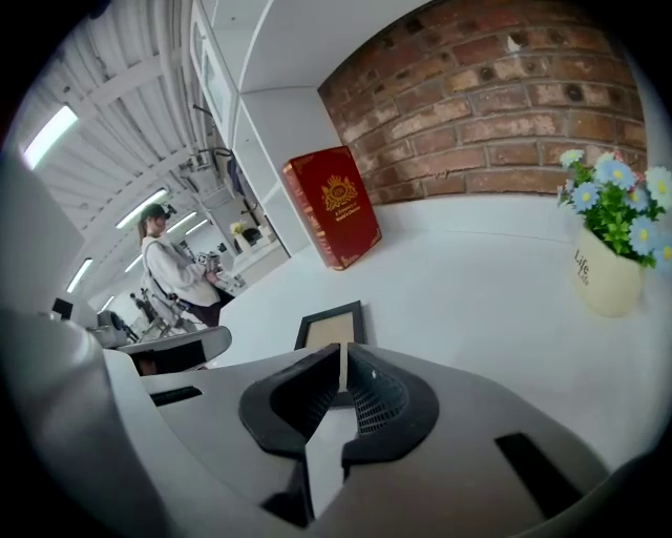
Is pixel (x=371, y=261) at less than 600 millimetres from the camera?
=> yes
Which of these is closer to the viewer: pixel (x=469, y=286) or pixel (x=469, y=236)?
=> pixel (x=469, y=286)
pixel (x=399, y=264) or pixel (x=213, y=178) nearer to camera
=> pixel (x=399, y=264)
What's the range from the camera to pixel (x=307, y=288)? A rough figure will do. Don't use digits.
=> three hundred ninety millimetres
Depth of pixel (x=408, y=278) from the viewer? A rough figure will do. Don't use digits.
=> two hundred sixty-eight millimetres
